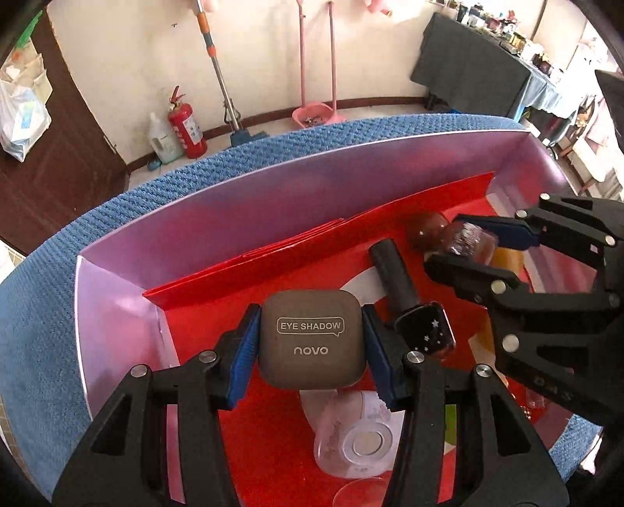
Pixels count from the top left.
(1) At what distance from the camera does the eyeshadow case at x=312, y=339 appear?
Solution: The eyeshadow case at x=312, y=339 sits about 9.8 centimeters away.
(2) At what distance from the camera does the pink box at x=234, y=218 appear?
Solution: The pink box at x=234, y=218 sits about 10.1 centimeters away.
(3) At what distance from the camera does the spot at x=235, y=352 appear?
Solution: The spot at x=235, y=352 sits about 7.9 centimeters away.
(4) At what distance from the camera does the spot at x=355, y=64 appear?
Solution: The spot at x=355, y=64 sits about 99.0 centimeters away.
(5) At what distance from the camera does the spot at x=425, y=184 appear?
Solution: The spot at x=425, y=184 sits about 13.2 centimeters away.
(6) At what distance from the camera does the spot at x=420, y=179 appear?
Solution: The spot at x=420, y=179 sits about 12.6 centimeters away.
